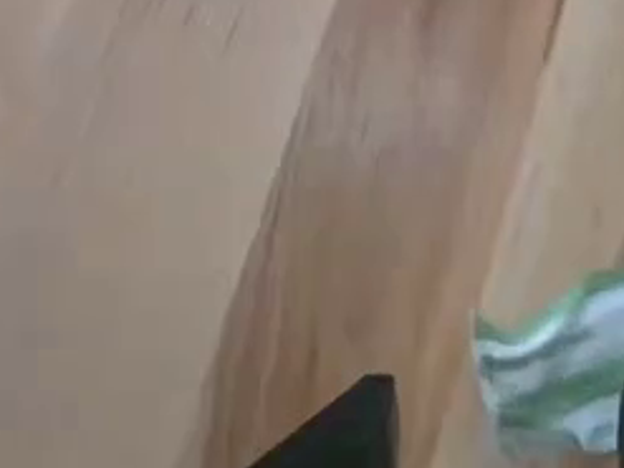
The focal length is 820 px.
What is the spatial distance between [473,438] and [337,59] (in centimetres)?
7.6

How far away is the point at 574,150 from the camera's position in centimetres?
16.0

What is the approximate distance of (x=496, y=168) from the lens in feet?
0.519

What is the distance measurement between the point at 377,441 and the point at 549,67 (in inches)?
4.08

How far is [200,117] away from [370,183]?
33mm

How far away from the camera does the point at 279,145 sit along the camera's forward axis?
6.08 inches

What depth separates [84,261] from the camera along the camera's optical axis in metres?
0.148

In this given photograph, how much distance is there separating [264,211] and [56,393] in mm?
47

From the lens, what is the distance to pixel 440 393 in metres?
0.150

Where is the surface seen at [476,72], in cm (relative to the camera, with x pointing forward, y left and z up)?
(16.1, -3.3, 3.2)

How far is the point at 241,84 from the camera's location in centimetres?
15.5

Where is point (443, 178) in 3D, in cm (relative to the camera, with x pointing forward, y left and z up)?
(15.7, -2.5, 1.1)

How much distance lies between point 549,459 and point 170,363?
72 mm

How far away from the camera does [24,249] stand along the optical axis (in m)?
0.147

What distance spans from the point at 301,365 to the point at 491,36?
7.4 cm

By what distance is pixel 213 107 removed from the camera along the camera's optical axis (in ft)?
0.506

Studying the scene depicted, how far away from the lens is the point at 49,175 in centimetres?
14.9

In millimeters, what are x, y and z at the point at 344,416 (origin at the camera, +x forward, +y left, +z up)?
(91, -4, -20)
